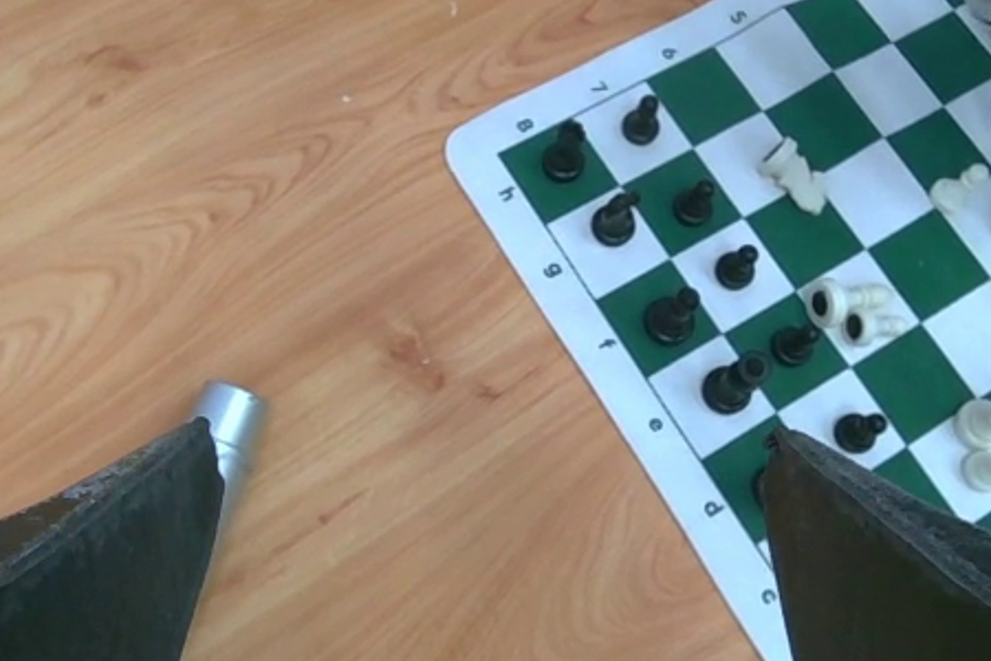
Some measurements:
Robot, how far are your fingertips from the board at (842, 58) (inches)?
13.4 inches
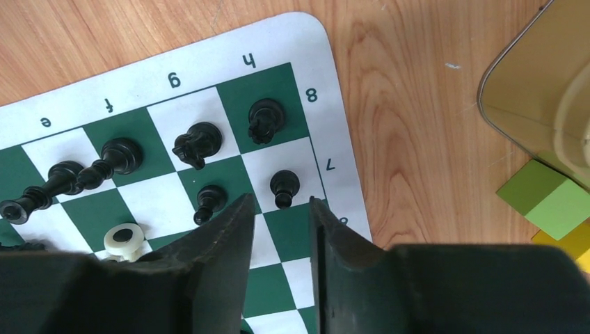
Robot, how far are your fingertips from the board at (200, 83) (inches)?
2.7 inches
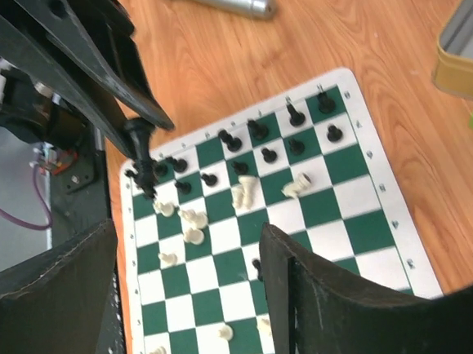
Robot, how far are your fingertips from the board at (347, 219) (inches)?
9.8 inches
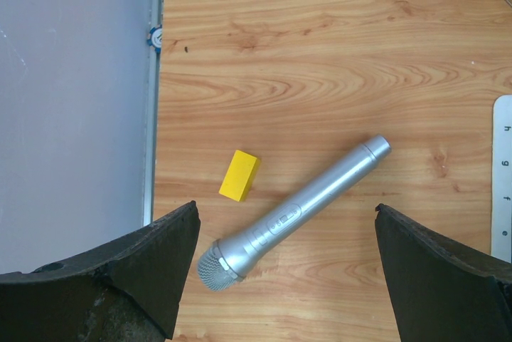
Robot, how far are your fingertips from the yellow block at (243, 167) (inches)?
7.2 inches
